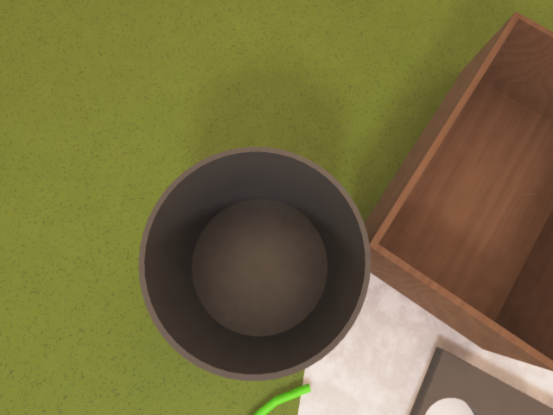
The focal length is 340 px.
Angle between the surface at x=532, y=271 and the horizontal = 90 deg
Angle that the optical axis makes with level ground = 78 deg
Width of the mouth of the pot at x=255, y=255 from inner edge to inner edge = 12.6 centimeters
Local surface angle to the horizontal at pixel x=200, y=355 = 87 deg
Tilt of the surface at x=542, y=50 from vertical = 0 deg
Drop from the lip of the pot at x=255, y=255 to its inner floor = 10.7 centimeters
